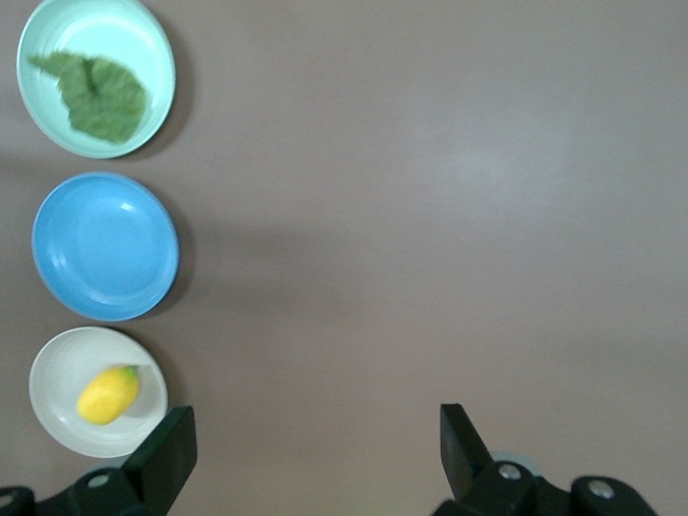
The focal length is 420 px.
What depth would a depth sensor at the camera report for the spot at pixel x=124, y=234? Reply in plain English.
The distance from the camera to the spot at pixel x=124, y=234 is 56.0 centimeters.
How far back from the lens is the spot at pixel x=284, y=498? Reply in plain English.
From the viewpoint of this photo, the spot at pixel x=284, y=498 is 62.3 centimeters away.
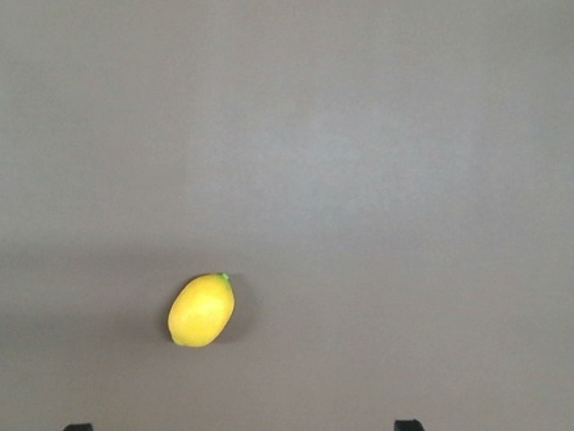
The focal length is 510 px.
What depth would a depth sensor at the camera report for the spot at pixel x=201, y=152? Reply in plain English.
The distance from the camera to the spot at pixel x=201, y=152 is 58.8 centimeters.
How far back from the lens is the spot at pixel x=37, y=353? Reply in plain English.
From the viewpoint of this photo, the spot at pixel x=37, y=353 is 58.1 centimeters away.
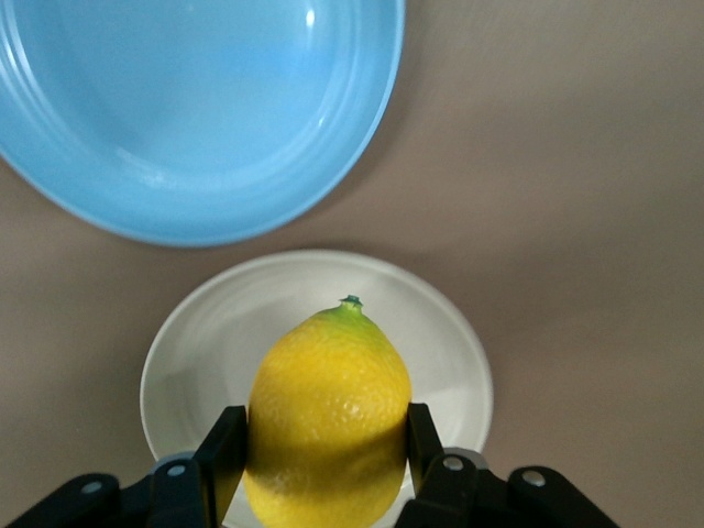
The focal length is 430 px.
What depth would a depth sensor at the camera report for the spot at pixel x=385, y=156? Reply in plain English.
The distance from the camera to the spot at pixel x=385, y=156 is 22.3 centimeters.
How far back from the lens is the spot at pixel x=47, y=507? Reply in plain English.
From the viewpoint of this photo, the spot at pixel x=47, y=507 is 9.7 centimeters away.
